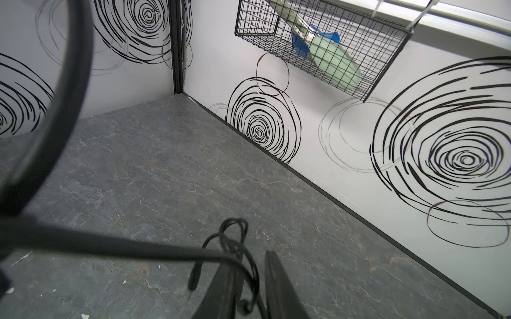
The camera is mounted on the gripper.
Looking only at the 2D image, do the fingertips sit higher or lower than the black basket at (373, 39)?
lower
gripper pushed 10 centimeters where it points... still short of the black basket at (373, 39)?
yes
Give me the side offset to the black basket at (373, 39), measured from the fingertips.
right: 244 millimeters
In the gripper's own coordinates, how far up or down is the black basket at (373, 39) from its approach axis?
up: 126 millimeters
